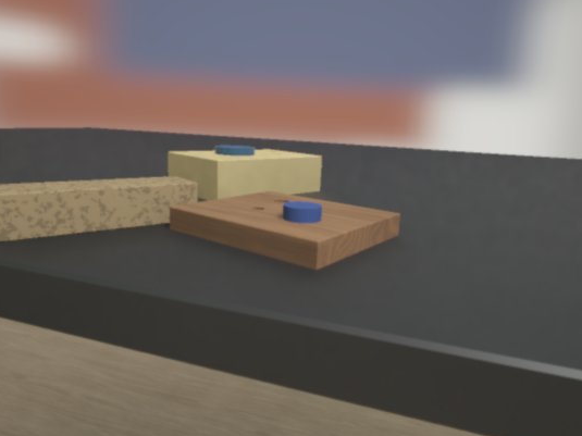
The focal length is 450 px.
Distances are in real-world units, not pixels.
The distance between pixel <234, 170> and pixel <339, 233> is 16.8cm.
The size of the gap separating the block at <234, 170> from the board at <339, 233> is 4.0cm.
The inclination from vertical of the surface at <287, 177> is 0°.
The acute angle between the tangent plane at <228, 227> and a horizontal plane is 89°.
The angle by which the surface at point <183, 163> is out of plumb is 0°.
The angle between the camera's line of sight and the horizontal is 13°.
